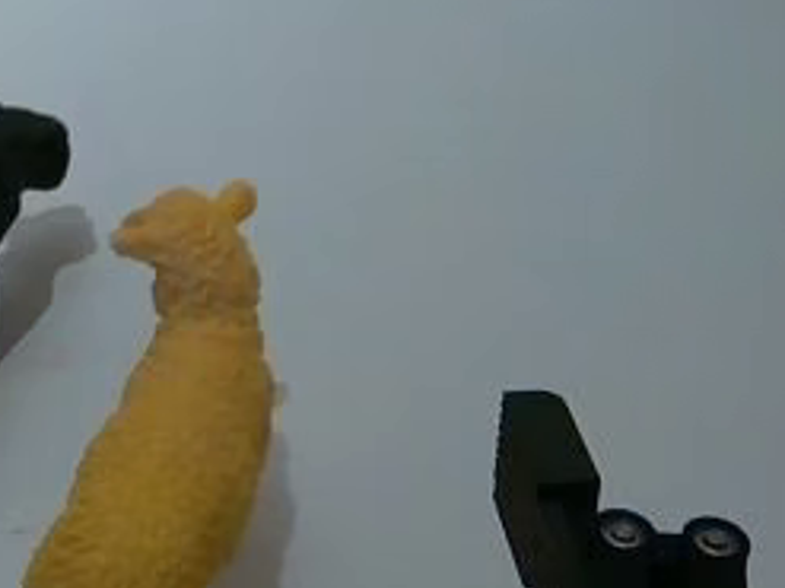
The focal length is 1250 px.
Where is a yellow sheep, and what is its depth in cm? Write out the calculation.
Position in the image: (160, 497)
Endpoints: (101, 426), (261, 468)
Span in pixels = √((261 - 101)² + (468 - 426)²) = 165 px
True span ≈ 2.7 cm
Depth = focal length · true span / span in pixels = 1250 · 2.7 / 165 = 20.5 cm
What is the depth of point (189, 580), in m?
0.19
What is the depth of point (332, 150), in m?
0.35
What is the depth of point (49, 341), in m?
0.29
